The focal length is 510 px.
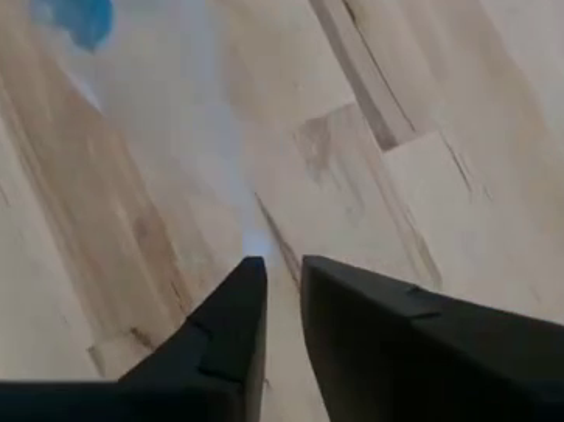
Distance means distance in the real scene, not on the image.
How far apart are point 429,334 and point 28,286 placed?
0.220 metres

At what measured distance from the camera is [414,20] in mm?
275

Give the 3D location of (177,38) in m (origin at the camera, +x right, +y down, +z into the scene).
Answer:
(-0.055, -0.091, 0.257)

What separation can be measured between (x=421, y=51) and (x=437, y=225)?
93 millimetres

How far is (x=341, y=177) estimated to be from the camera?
0.262 metres

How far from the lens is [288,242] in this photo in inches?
10.06

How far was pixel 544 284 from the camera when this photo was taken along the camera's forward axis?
0.890 ft

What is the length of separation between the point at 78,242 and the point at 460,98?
21.1 centimetres

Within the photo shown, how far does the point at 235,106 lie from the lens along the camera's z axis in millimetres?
258

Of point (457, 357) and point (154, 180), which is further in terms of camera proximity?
point (154, 180)

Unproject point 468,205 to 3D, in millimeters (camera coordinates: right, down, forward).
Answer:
(95, -3, 270)

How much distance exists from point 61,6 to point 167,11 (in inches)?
2.19

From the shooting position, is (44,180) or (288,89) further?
(288,89)

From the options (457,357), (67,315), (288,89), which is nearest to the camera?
(457,357)

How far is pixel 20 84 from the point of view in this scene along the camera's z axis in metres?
0.244

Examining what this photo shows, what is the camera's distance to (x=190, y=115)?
25.5cm

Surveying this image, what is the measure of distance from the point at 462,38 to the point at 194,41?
0.144 metres

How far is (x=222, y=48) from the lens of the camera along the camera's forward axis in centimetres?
26.0

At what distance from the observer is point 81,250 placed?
0.792 ft

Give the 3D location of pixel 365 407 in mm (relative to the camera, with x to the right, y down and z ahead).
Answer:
(11, 27, 73)

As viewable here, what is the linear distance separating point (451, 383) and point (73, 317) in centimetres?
21.8

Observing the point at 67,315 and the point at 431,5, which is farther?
the point at 431,5

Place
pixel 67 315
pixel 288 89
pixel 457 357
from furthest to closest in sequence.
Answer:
1. pixel 288 89
2. pixel 67 315
3. pixel 457 357
